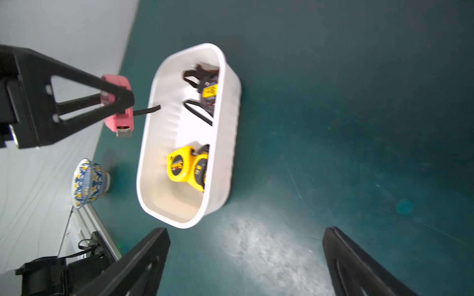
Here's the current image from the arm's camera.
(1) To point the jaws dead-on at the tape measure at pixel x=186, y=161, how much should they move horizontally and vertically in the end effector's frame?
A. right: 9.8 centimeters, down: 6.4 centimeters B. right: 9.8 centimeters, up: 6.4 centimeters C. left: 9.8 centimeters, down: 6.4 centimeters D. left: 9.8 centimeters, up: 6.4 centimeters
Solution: C.
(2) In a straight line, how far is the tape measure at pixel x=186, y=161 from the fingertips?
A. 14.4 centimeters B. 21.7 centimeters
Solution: B.
